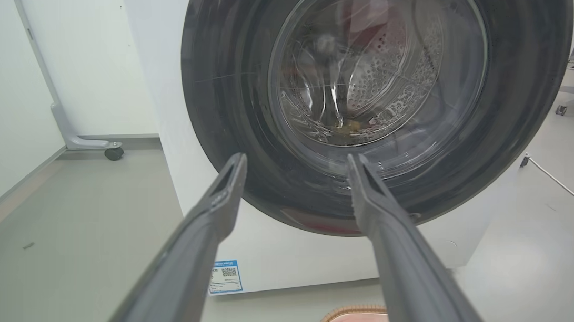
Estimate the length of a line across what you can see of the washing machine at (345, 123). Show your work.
Real span ≈ 55.9 cm
Edges: (158, 123), (541, 123)
Apparent span = 541 - 158 = 383 px
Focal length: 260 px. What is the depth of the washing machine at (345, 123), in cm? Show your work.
Distance = focal length · real span / apparent span = 260 · 55.9 / 383 = 37.9 cm
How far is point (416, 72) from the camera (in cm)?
37.8
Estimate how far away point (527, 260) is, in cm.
72.5
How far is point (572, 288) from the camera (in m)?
0.648
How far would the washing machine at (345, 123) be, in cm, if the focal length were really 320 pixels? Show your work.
Distance = focal length · real span / apparent span = 320 · 55.9 / 383 = 46.7 cm
